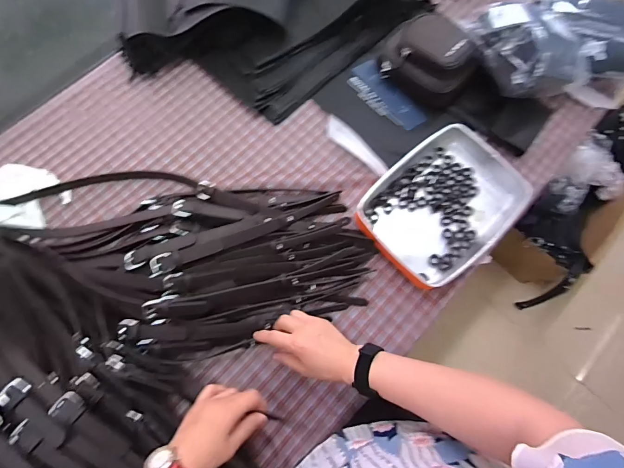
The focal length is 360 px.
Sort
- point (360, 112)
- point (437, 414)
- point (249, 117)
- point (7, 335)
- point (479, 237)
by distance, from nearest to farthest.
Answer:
point (437, 414), point (7, 335), point (479, 237), point (249, 117), point (360, 112)

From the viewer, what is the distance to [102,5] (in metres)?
0.855

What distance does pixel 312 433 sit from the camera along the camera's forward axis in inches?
21.14

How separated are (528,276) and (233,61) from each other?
1.145m

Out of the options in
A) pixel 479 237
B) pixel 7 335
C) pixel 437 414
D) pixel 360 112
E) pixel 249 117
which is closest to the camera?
pixel 437 414

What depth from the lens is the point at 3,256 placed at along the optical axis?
520mm

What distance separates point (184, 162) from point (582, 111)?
78.2cm

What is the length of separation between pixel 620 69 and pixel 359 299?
2.102 feet

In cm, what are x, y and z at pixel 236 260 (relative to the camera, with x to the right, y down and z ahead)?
(-11.9, 4.2, 56.5)

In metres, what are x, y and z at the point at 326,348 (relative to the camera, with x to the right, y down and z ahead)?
(0.019, 0.153, 0.481)

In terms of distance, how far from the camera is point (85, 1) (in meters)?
0.845

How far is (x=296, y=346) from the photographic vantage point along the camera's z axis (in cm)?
48.5

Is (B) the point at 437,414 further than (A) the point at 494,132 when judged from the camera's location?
No

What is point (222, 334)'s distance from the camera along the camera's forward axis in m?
0.530

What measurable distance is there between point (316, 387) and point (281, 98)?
20.76 inches

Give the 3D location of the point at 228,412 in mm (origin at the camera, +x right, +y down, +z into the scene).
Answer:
(-102, 217, 438)

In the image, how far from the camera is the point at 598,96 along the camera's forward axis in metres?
0.711

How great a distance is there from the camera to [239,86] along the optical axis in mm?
702

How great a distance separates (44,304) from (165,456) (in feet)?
0.964

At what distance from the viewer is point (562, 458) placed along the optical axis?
26.8 centimetres

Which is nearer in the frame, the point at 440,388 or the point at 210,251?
the point at 440,388

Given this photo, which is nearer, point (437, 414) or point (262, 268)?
point (437, 414)

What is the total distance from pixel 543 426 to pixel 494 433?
47mm
